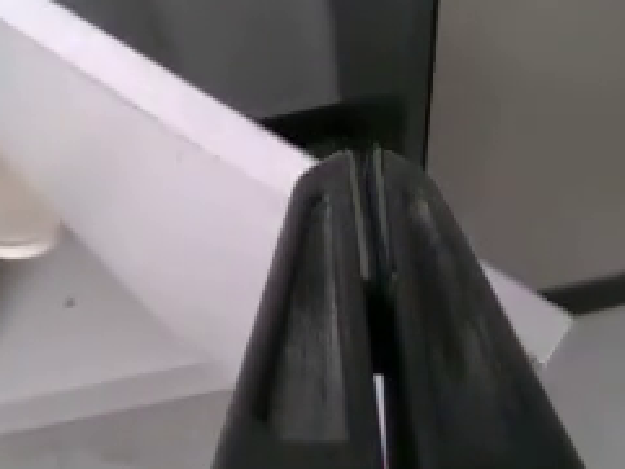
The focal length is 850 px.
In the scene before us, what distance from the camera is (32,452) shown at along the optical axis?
0.976m

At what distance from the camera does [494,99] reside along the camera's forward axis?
42.8 centimetres

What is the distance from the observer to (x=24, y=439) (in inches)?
38.67

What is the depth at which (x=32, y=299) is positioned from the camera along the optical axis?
0.898 metres

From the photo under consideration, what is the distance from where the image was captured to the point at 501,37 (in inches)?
15.03

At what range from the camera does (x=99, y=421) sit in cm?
98.0

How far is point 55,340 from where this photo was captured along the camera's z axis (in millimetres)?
880

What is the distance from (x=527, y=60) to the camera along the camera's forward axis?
40.4 cm
